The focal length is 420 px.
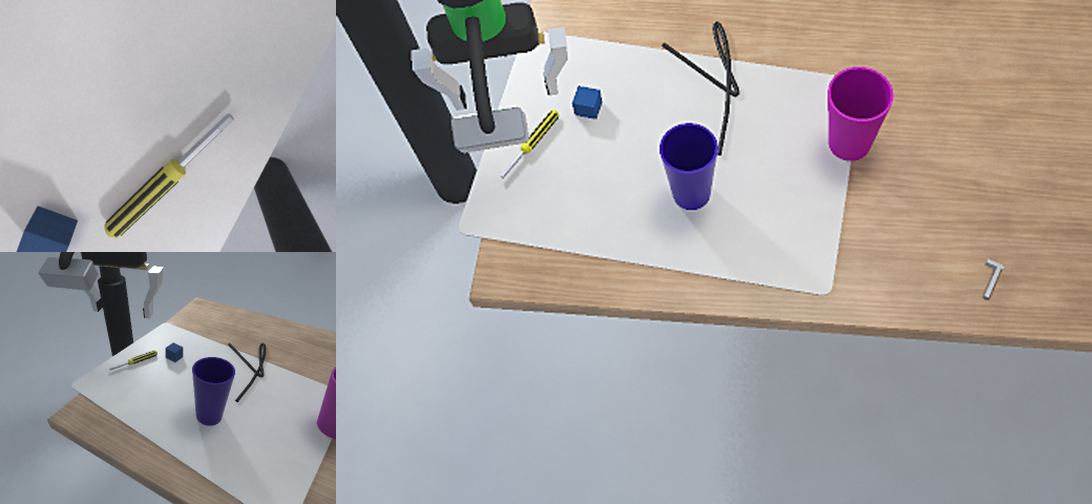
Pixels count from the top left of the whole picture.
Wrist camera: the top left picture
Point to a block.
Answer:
(45, 242)

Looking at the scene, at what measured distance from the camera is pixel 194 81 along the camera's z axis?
244mm

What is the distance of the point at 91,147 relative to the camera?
0.857 feet

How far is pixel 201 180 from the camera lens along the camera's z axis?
0.269m

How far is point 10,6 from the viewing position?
0.229 meters

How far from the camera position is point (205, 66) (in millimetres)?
240

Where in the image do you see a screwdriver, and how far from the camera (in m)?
(158, 185), 0.256 m

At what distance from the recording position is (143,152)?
26.2 cm

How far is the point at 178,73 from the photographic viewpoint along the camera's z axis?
9.54 inches

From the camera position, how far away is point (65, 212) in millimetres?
280
